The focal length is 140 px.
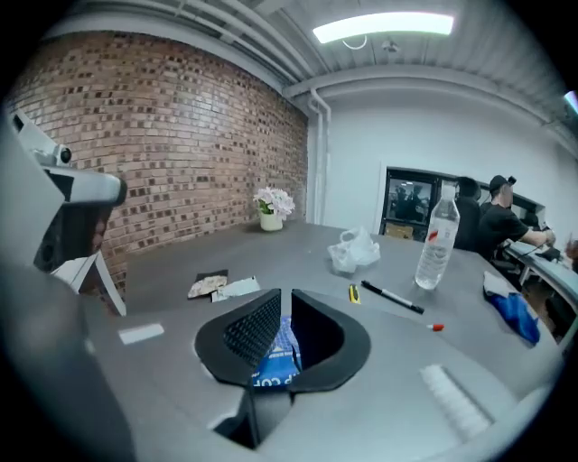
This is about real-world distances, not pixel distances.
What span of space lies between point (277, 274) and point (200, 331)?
0.919 ft

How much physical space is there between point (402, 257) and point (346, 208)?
1.900 metres

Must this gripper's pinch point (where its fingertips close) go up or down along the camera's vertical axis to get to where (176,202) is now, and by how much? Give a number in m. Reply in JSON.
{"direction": "up", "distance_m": 0.229}

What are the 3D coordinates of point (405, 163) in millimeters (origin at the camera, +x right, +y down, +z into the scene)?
(1724, -895, 1507)

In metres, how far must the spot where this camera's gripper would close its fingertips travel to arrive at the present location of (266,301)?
0.022

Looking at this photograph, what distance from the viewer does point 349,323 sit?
59 mm

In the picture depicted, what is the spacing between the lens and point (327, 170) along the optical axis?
2.025m

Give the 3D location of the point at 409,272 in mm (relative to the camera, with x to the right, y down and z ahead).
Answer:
(332, 130, 285)

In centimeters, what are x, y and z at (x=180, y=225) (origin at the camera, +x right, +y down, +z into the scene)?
(-86.1, 0.0, 93.1)

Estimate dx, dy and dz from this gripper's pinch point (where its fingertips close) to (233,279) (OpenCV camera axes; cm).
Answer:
(-11.6, 7.0, 18.0)

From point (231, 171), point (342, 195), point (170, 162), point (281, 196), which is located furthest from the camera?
point (342, 195)

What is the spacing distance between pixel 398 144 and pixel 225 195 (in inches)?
94.88

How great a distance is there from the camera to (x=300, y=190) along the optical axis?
7.748 feet

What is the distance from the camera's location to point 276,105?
1513 millimetres

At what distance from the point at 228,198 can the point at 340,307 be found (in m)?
1.383

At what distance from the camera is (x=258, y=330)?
7.4 cm

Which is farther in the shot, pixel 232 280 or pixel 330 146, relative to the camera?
pixel 330 146

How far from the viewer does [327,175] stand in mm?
2056

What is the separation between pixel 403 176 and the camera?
1.670 m

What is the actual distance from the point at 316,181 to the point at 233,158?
4.524 feet

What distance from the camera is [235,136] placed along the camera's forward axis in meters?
1.177

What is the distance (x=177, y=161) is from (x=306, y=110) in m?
2.360

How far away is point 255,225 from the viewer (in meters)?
0.740

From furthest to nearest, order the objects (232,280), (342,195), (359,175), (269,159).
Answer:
1. (342,195)
2. (359,175)
3. (269,159)
4. (232,280)

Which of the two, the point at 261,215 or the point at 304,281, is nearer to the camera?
the point at 304,281

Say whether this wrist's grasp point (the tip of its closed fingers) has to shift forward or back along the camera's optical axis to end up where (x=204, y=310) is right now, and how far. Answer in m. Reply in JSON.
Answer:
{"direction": "back", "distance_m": 0.048}

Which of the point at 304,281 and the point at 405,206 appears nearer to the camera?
the point at 304,281
